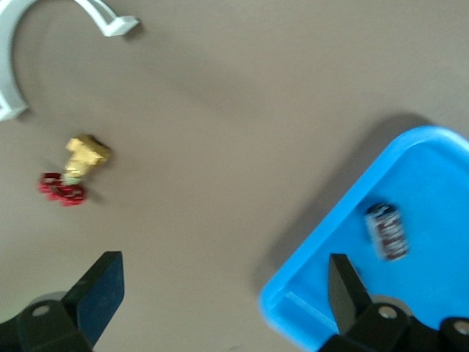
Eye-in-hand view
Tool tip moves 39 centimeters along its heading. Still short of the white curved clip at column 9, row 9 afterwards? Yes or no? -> No
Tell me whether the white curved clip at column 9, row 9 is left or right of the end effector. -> Left, as far as I can tell.
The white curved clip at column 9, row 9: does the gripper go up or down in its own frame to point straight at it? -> It's up in the gripper's frame.
